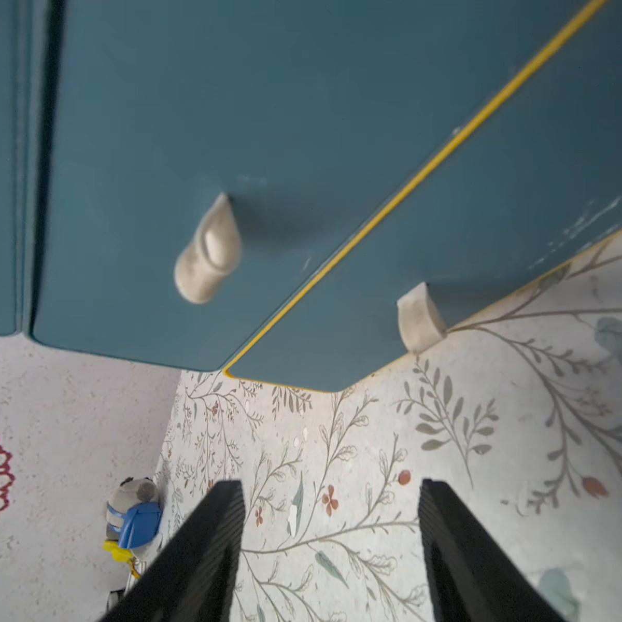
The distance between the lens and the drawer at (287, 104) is 0.07 metres.
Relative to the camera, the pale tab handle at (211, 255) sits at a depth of 0.08 metres.
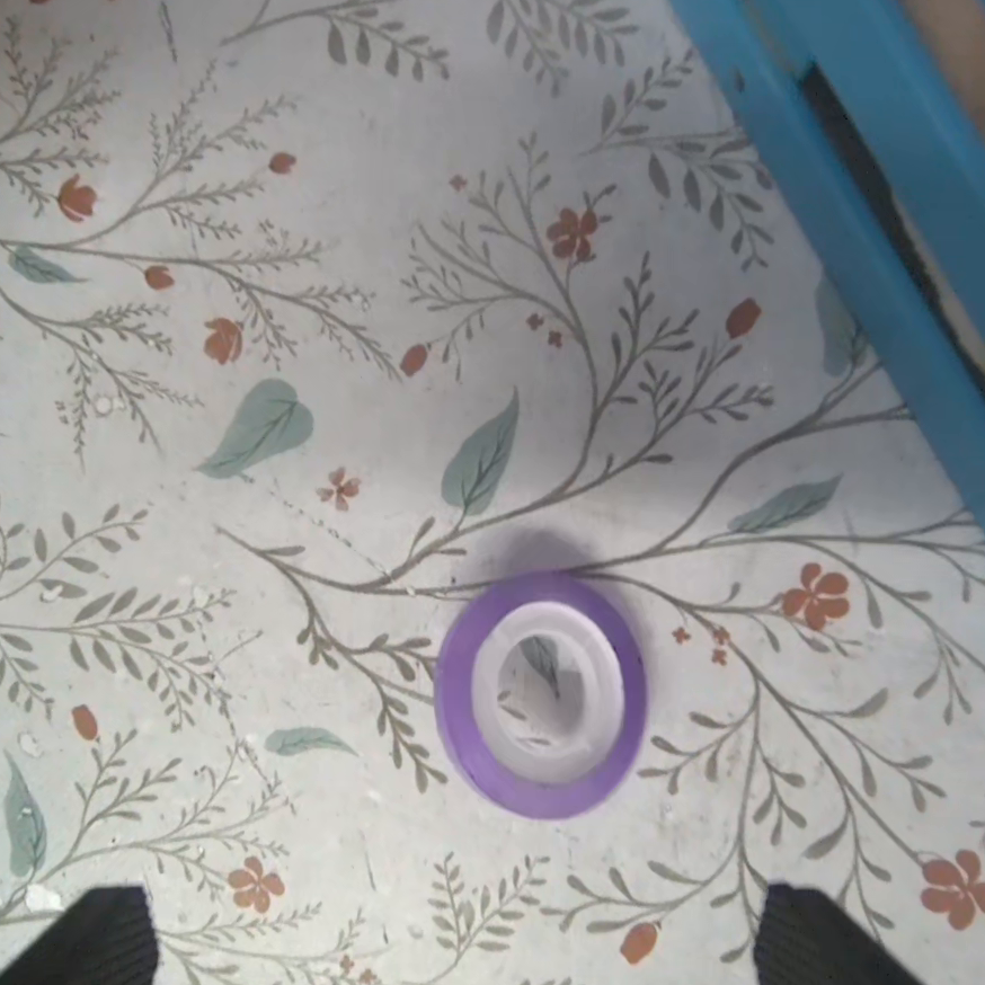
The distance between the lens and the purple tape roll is 0.20 metres.
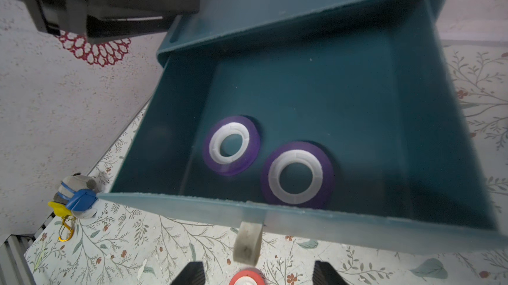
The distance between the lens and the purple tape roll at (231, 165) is 0.16 metres.
